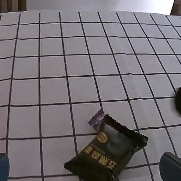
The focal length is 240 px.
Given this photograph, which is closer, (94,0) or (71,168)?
(71,168)

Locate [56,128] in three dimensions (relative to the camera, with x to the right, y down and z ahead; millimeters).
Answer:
(-38, 43, 265)

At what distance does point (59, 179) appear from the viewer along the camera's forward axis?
22.3 centimetres

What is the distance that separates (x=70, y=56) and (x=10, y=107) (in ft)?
0.40

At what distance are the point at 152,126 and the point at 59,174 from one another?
0.13 meters

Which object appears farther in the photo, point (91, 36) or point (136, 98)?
point (91, 36)

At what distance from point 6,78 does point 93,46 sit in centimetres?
14.6

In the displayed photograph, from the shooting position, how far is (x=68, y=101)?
0.29 m

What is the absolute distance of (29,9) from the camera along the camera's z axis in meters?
1.06

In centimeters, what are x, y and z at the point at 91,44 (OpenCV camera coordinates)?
(0.2, -7.4, 37.6)

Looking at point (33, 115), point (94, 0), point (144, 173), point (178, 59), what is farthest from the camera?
point (94, 0)

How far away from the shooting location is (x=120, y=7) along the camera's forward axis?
1.16m

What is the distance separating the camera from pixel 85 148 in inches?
8.94

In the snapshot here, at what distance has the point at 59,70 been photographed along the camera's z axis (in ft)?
1.08

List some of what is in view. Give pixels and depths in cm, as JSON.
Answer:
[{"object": "smaller purple wrapper", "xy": [97, 117], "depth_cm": 26.3}, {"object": "table", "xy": [150, 64], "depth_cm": 35.8}, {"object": "black packet", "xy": [106, 156], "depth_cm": 21.9}]

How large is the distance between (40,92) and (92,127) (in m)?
0.08

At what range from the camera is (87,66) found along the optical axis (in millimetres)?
339

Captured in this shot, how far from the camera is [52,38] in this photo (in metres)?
0.38
